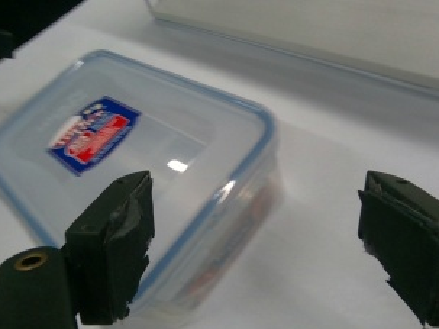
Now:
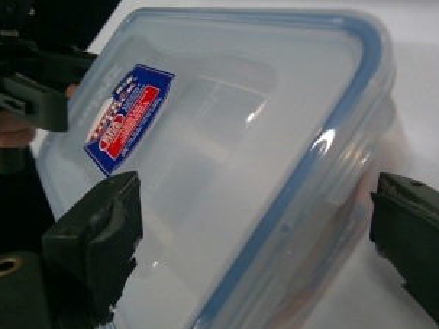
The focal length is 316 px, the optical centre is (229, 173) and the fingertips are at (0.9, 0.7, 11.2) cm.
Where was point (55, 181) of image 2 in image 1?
[5, 176]
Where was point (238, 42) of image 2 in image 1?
[189, 102]
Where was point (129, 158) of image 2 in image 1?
[100, 165]
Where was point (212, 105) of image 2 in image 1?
[171, 140]
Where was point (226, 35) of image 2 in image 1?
[181, 95]
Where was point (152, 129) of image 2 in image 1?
[123, 147]
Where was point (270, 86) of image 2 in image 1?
[210, 138]
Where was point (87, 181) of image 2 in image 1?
[54, 179]
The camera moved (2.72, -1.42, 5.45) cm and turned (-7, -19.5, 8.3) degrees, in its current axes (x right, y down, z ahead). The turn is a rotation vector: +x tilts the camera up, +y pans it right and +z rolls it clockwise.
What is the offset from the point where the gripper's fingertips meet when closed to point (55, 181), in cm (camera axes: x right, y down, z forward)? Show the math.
Match in image 1: (5, 176)
Lens distortion: small
With the camera's turn undone = (5, 176) rotated by (7, 19.5, -8.3) degrees = (139, 160)
Parallax in x = 139 - 55 = 84 px
Pixels from centre = 139 - 229 = -90 px
Depth = (focal length · move right - pixels from centre · move ahead) / parallax = (316 · 2.72 - (-90) · 5.45) / 84 = (859.52 - (-490.5)) / 84 = 1350.02 / 84 = 16.1 cm
Right of the camera = (x - centre x) · depth / focal length = (55 - 229) · 16.1 / 316 = -8.9 cm
Down from the camera = (y - centre y) · depth / focal length = (181 - 173) · 16.1 / 316 = 0.4 cm
From the fingertips = (right, down, depth) - fingertips = (-8.9, 0.4, 16.1) - (0.9, 0.7, 11.2) = (-9.8, -0.3, 4.9) cm
Is that point where the fingertips would close? no
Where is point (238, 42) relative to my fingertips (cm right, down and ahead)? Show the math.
Match in image 1: (189, 102)
Lens distortion: small
With the camera's turn undone = (189, 102) rotated by (7, 19.5, -8.3) degrees = (285, 58)
Parallax in x = 285 - 238 = 47 px
Pixels from centre = 285 - 229 = 56 px
Depth = (focal length · move right - pixels from centre · move ahead) / parallax = (316 · 2.72 - 56 · 5.45) / 47 = (859.52 - 305.2) / 47 = 554.32 / 47 = 11.8 cm
Right of the camera = (x - centre x) · depth / focal length = (238 - 229) · 11.8 / 316 = 0.3 cm
Down from the camera = (y - centre y) · depth / focal length = (42 - 173) · 11.8 / 316 = -4.9 cm
From the fingertips = (right, down, depth) - fingertips = (0.3, -4.9, 11.8) - (0.9, 0.7, 11.2) = (-0.6, -5.6, 0.6) cm
Is that point where the fingertips would close? no
